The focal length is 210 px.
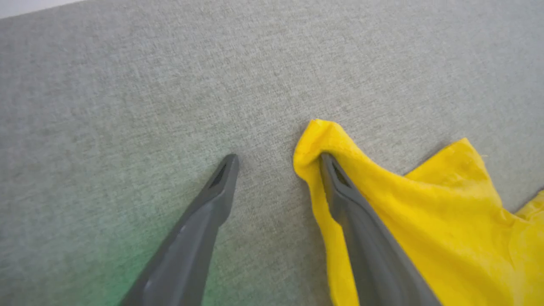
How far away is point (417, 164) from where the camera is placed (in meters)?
0.116

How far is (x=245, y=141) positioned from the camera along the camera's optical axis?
3.81 inches

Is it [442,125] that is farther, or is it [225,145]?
[442,125]

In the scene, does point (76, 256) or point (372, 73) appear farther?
point (372, 73)

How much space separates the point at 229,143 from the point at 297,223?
0.049 metres

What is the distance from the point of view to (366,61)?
0.119 m

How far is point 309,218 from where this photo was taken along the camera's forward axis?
99mm

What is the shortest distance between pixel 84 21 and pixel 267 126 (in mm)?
96

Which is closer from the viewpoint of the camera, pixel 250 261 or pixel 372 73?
pixel 250 261

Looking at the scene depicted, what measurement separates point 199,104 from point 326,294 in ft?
0.347

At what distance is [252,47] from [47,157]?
100mm

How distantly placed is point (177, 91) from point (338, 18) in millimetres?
99

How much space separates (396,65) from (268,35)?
3.14 inches

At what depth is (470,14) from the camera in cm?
15.0

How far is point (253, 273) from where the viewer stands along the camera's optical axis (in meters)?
0.089

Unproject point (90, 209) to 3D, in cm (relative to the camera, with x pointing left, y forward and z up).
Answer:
(7.3, 7.9, -2.5)

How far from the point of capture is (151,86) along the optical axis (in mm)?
90

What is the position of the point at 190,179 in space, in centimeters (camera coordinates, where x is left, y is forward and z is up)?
(3.6, 8.9, -1.5)

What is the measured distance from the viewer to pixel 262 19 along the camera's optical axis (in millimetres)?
107

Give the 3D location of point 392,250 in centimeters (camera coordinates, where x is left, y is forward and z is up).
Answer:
(-3.5, 5.9, -3.1)

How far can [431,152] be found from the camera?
12.0cm
